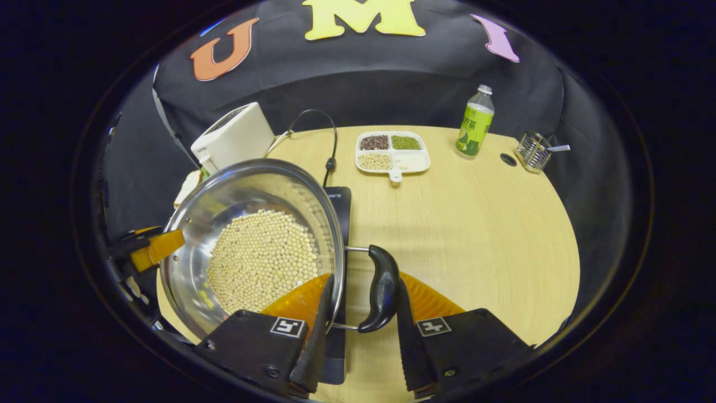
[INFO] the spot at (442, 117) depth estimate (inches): 20
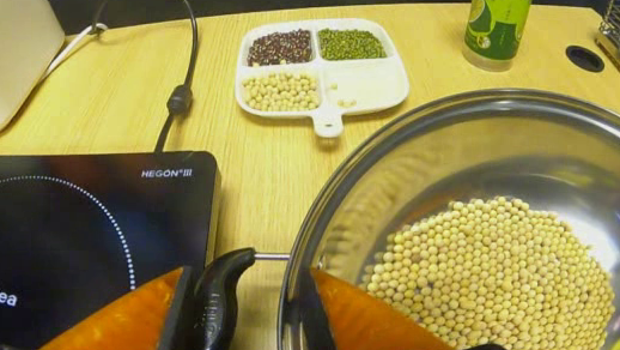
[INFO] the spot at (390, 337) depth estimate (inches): 4
